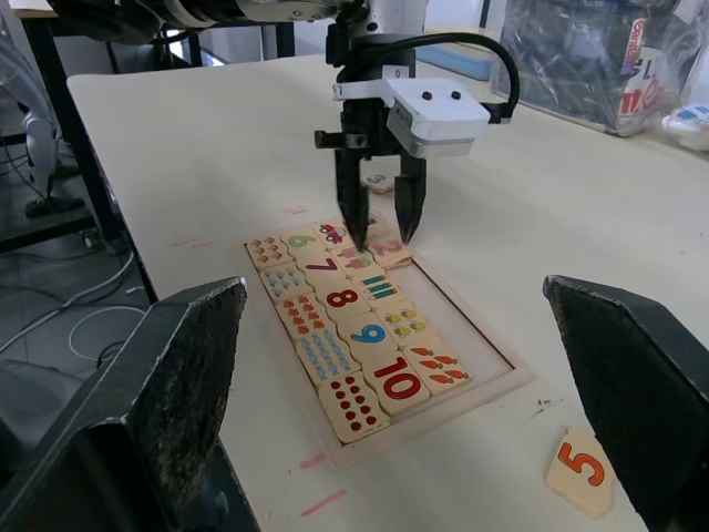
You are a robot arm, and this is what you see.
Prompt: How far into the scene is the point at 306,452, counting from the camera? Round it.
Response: 21 cm

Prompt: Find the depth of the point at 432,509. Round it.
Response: 19 cm

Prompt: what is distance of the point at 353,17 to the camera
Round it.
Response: 27 cm

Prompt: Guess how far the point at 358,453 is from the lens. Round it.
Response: 21 cm

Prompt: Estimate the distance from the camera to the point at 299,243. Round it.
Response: 34 cm

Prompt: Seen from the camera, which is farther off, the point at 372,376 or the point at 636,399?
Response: the point at 372,376

